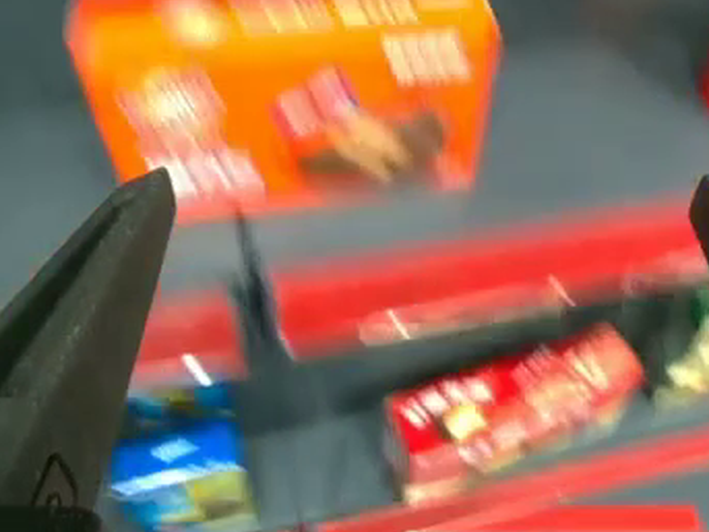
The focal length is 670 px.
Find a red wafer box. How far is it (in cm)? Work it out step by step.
Pixel: (505, 410)
Edge pixels: (389, 455), (641, 367)
Size in pixels = sqrt((641 - 389)**2 + (455 - 367)**2) = 267 px
True size ~ 25.9 cm
Distance = focal length * true size / size in pixels = 670 * 25.9 / 267 = 65.0 cm
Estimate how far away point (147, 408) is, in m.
0.648
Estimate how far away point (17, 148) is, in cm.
38.4
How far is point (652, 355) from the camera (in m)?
0.755
